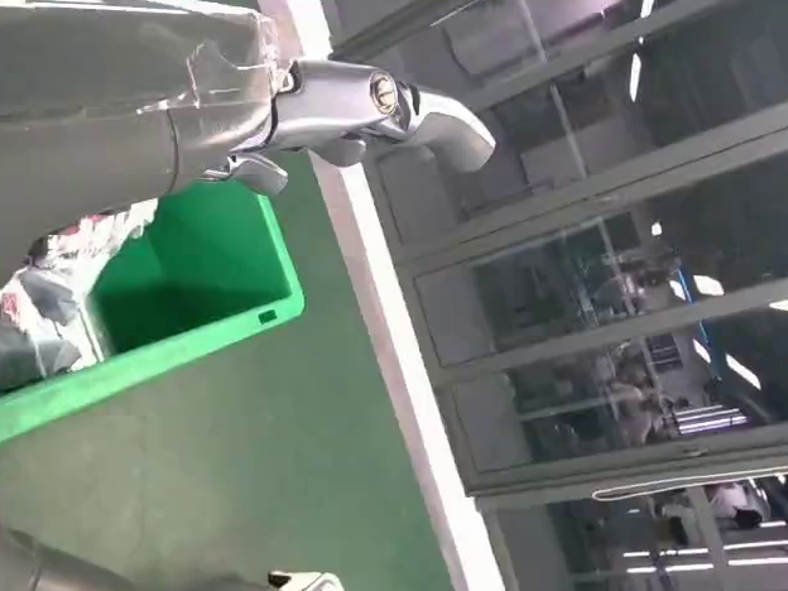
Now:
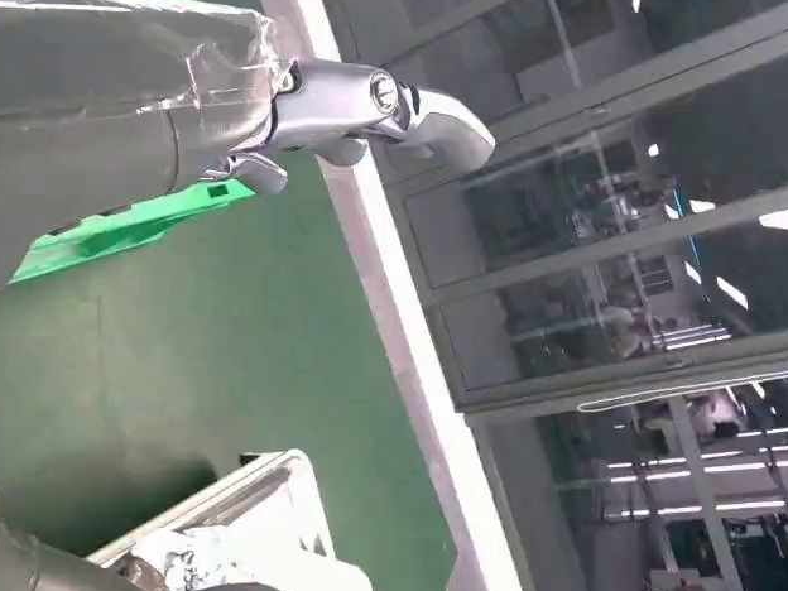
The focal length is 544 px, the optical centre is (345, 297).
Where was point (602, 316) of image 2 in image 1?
[613, 396]
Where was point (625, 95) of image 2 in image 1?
[628, 182]
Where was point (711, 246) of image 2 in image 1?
[721, 329]
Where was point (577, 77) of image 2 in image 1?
[580, 160]
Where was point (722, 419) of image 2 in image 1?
[743, 507]
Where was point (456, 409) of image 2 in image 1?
[467, 493]
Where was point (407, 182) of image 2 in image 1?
[416, 262]
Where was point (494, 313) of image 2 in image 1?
[503, 393]
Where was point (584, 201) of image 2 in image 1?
[589, 278]
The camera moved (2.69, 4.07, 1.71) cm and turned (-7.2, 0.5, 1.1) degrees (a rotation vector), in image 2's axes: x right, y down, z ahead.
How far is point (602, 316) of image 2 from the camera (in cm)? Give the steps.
Same point in image 1: (613, 396)
Lens distortion: small
With the camera's turn undone = (613, 396) rotated by (7.2, -0.5, -1.1) degrees = (605, 321)
Parallax in y = 321 - 316 = 5 px, too small to triangulate
Depth by eye ~ 256.0 cm
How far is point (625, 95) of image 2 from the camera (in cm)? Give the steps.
Same point in image 1: (628, 182)
Lens distortion: small
With the camera's turn undone = (628, 182) rotated by (7.2, -0.5, -1.1) degrees = (629, 103)
Parallax in y = 103 - 95 = 8 px, too small to triangulate
Depth by eye ~ 243.8 cm
